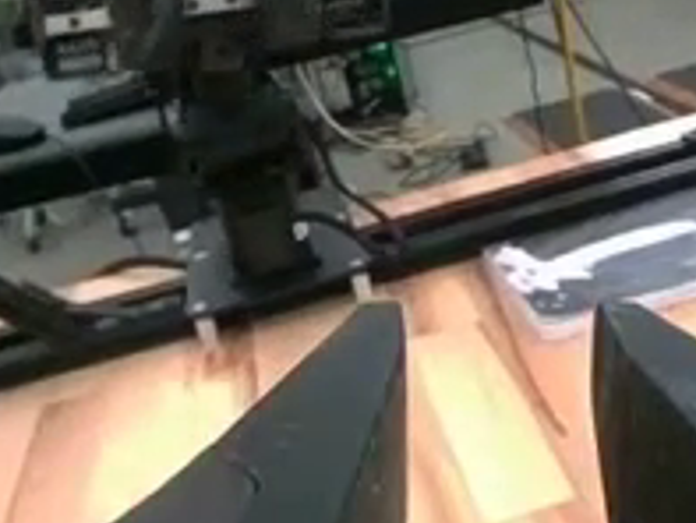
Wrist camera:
**Between the spot at (217, 33) and the spot at (287, 128), what's closest to the camera?**
the spot at (217, 33)

**Tell me the distance from the viewpoint to the spot at (47, 61).**
Its depth is about 59.4 cm.

**What's the length of the vector from the spot at (47, 61) to the spot at (287, 128)?**
It's about 19.2 cm.

**Which of the spot at (634, 238) and the spot at (545, 372) is at the front, depth-wise?**
Pretty sure it's the spot at (545, 372).

**Depth of the spot at (616, 291) from the viewer?**
It's about 66.6 cm away.

**For the log: distance between the spot at (217, 33) and the spot at (634, 238)?**
About 31.2 cm apart.

